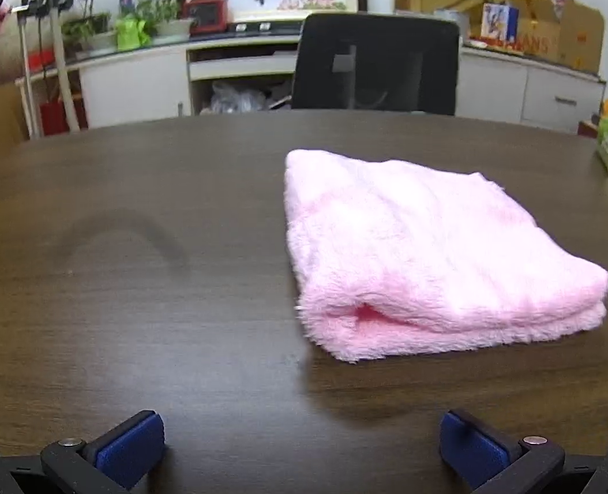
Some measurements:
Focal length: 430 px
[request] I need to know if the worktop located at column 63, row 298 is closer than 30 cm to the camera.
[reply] Yes
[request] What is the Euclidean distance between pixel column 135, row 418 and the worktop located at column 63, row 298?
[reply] 13.9 cm
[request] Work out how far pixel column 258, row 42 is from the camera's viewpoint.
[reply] 141.2 cm
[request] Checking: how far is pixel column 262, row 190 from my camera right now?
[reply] 33.6 cm
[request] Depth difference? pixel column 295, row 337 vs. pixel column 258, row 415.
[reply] 3.8 cm
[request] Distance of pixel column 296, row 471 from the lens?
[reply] 13.4 cm
